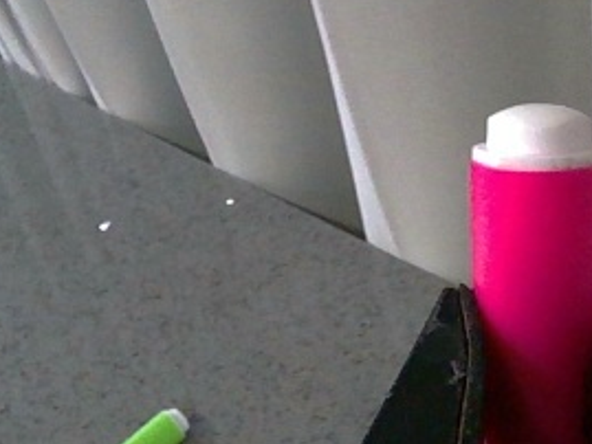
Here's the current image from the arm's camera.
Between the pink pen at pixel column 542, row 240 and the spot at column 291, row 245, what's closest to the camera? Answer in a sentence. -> Of the pink pen at pixel column 542, row 240 and the spot at column 291, row 245, nearest the camera position is the pink pen at pixel column 542, row 240.
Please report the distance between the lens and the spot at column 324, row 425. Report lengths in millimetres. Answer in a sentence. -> Relative to the camera, the spot at column 324, row 425 sits at a depth of 400 mm.
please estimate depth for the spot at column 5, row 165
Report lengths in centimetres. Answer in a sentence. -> From the viewpoint of this photo, the spot at column 5, row 165 is 65.8 cm away.
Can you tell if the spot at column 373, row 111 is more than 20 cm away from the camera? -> yes
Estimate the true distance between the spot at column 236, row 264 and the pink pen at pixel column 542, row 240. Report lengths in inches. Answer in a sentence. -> Between the spot at column 236, row 264 and the pink pen at pixel column 542, row 240, the distance is 16.7 in.
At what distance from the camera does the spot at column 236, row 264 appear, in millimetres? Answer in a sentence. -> The distance from the camera to the spot at column 236, row 264 is 505 mm.
